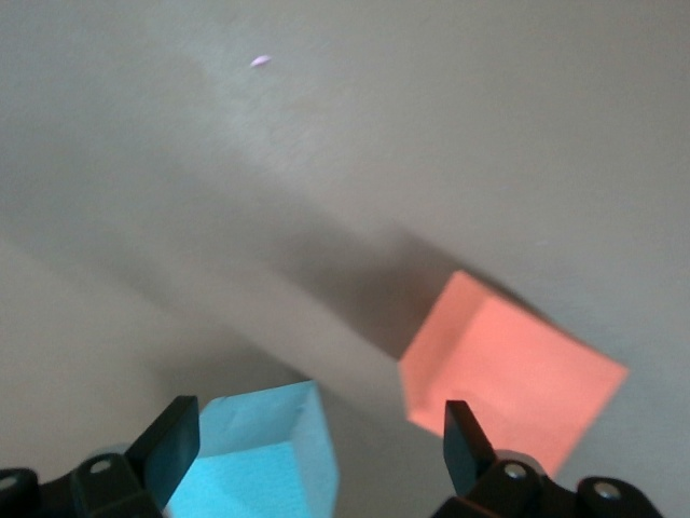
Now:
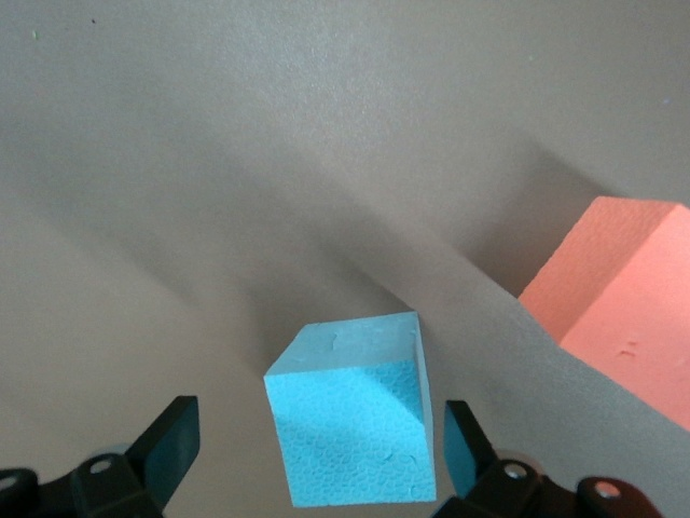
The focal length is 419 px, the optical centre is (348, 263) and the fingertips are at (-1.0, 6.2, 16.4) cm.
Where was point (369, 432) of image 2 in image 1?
[257, 510]
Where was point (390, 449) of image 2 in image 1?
out of view
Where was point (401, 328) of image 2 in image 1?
[291, 403]
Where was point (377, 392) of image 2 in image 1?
[263, 474]
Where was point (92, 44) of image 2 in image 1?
out of view
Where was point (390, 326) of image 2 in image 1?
[283, 400]
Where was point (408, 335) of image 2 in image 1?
[294, 412]
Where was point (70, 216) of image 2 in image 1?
out of view
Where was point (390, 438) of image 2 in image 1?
[276, 513]
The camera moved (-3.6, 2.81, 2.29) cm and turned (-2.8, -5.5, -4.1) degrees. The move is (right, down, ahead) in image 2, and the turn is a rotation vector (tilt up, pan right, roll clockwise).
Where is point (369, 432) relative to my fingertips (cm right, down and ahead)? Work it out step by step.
Same point in image 1: (257, 510)
Lens distortion: small
Without the rotation = (257, 510) rotated by (2.8, 5.5, 4.1) degrees = (284, 474)
Disparity in x = 284 − 369 = -85 px
Pixels from centre = 284 − 348 = -64 px
Depth = (focal length × move right − pixels from centre × move ahead) ÷ disparity = (419 × (-3.6) − (-64) × 2.29) ÷ (-85) = (-1508.4 − (-146.56)) ÷ (-85) = -1361.84 ÷ (-85) = 16.0 cm
Right of the camera = (x − centre x) × depth ÷ focal length = (369 − 348) × 16.0 ÷ 419 = 0.8 cm
Down from the camera = (y − centre y) × depth ÷ focal length = (432 − 263) × 16.0 ÷ 419 = 6.5 cm
Offset = (right, down, depth) − fingertips = (0.8, 6.5, 16.0) − (-1.0, 6.2, 16.4) = (1.8, 0.3, -0.4) cm
Between the fingers? yes
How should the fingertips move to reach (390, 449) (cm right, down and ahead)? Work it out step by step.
Same point in image 1: out of view, so can't triangulate
Depth by eye ≈ 15.8 cm
Right of the camera = (x − centre x) × depth ÷ focal length = (390 − 348) × 15.8 ÷ 419 = 1.6 cm
Down from the camera = (y − centre y) × depth ÷ focal length = (449 − 263) × 15.8 ÷ 419 = 7.0 cm
Offset = (right, down, depth) − fingertips = (1.6, 7.0, 15.8) − (-1.0, 6.2, 16.4) = (2.6, 0.8, -0.6) cm
Between the fingers? maybe
